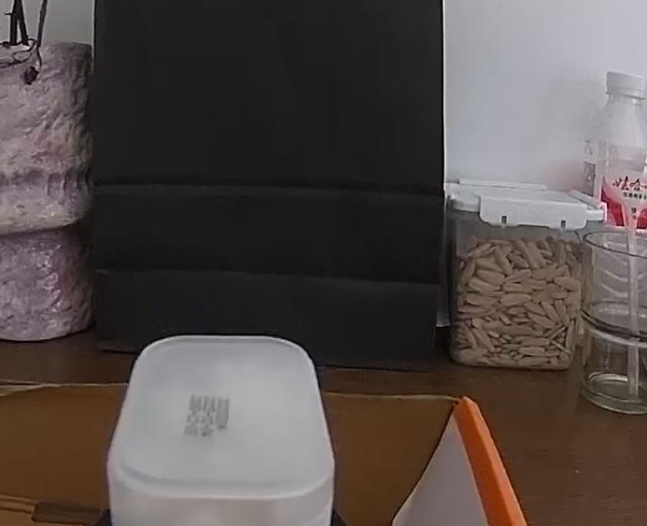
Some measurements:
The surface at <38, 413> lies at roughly 0.280 meters from the camera.
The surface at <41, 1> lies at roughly 0.509 meters from the camera.
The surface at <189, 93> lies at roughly 0.474 meters from the camera.
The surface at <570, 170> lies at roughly 0.559 meters from the camera.
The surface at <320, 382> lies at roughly 0.472 meters from the camera.
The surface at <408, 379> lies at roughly 0.474 meters from the camera.
